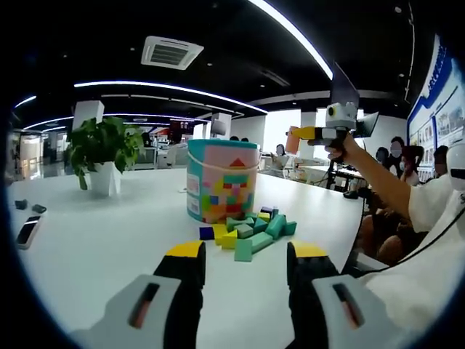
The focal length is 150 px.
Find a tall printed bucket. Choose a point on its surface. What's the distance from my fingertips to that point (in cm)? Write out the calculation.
Where the fingertips would meet: at (240, 235), depth ≈ 12.4 cm
Tall printed bucket: at (221, 166), depth ≈ 33.4 cm
Ahead = object depth − fingertip depth = 33.4 − 12.4 = 21.0 cm
Right of the fingertips ≈ -4.4 cm
Down from the fingertips ≈ -7.2 cm
Straight-line distance = √(ahead² + right² + down²) = √(21.0² + (-4.4)² + (-7.2)²) = 22.6 cm
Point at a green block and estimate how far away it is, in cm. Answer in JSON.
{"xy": [260, 225], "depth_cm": 31.7}
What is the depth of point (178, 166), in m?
2.509
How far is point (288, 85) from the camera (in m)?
3.681
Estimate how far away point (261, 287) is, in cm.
17.7
